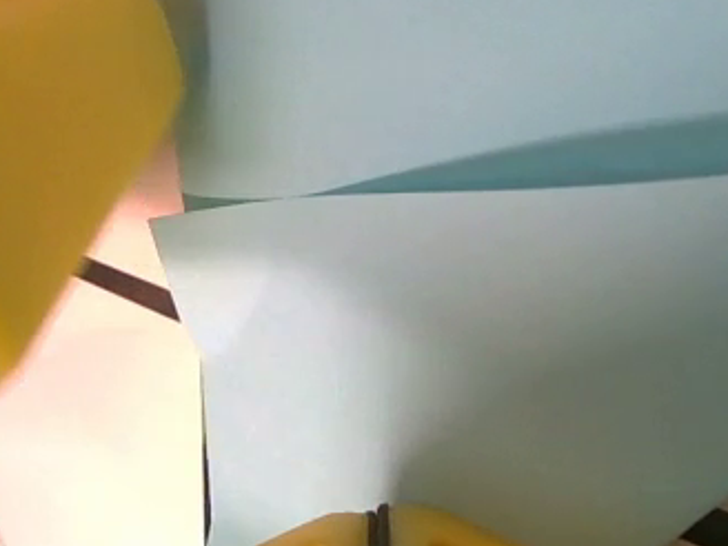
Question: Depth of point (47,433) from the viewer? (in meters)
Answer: 0.154 meters

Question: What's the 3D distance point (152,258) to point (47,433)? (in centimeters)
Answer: 5.2 centimeters

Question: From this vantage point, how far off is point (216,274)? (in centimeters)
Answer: 11.1 centimeters

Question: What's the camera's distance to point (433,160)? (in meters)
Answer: 0.084 meters

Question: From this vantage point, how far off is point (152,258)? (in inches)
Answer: 4.8 inches

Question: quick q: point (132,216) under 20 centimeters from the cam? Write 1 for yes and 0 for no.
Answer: 1

